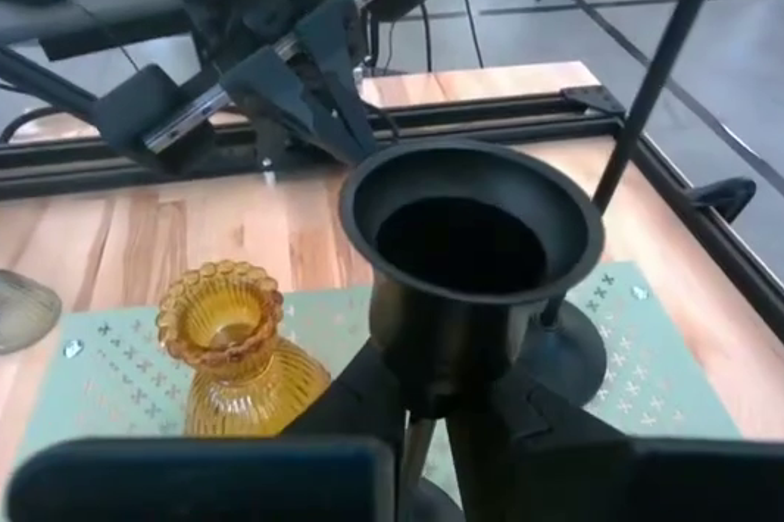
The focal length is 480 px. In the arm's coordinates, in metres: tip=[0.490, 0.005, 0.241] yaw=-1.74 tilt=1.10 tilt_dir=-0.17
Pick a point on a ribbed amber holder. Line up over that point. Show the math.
Ribbed amber holder: pixel (212, 325)
Where the gripper would land: below the image
Gap right in the image ≈ -0.063 m
Gap up in the image ≈ 0.025 m
Image right, in the arm's axes = (cos(yaw), sin(yaw)) = (cos(-1.74), sin(-1.74)) = (-0.168, -0.986)
Image up, in the arm's axes = (-sin(yaw), cos(yaw)) = (0.986, -0.168)
Move = gap right × image right + gap up × image up = -0.063 × (-0.168, -0.986) + 0.025 × (0.986, -0.168) = (0.035, 0.058) m
Target = tip + move = (0.490, 0.005) + (0.035, 0.058) = (0.525, 0.063) m
Distance to move = √(0.035² + 0.058²) = 0.068 m
Lined up before the move (within 0.02 m)? 0.068 ≥ 0.02, so no
